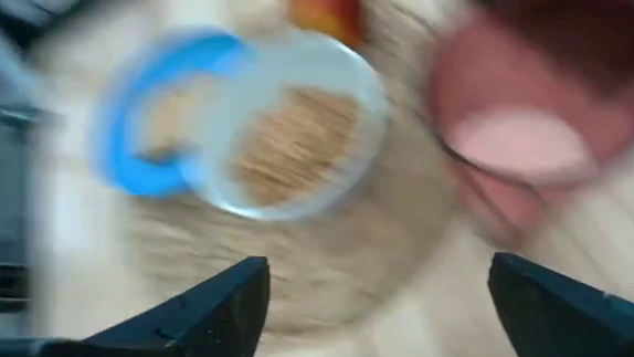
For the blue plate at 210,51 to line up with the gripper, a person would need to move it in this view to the right.
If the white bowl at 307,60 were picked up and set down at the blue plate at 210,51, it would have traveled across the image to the left.
